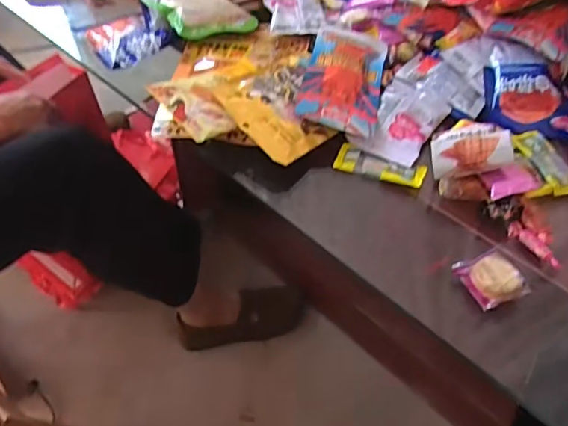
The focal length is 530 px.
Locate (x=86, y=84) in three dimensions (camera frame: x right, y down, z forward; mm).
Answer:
(-321, -209, 852)

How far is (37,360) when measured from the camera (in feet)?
3.103

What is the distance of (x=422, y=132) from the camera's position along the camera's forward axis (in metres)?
0.630

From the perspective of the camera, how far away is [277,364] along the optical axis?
3.106 feet

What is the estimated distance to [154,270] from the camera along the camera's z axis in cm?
82.7

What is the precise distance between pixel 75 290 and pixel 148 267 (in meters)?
0.215

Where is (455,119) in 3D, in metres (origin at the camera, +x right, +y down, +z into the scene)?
(0.215, -0.117, 0.660)

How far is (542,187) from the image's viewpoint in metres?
0.575

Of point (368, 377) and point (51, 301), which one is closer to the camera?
point (368, 377)

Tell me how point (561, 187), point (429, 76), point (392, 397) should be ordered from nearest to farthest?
point (561, 187) → point (429, 76) → point (392, 397)

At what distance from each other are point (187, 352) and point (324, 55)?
23.36 inches

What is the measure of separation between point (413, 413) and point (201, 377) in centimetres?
37.2

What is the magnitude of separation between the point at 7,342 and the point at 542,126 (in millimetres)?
952

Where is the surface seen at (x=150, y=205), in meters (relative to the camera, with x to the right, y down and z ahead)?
(-0.203, -0.012, 0.801)

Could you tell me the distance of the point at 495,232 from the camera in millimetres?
561

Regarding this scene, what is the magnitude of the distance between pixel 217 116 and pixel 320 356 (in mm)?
521

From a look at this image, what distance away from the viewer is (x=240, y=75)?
660 millimetres

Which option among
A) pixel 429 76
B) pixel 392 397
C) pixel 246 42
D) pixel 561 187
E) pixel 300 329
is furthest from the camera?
pixel 300 329

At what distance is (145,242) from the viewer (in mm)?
807

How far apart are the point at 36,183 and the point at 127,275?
0.658 feet

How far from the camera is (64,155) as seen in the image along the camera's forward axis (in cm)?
68.9

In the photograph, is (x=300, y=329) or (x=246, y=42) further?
(x=300, y=329)

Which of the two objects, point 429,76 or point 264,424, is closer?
point 429,76
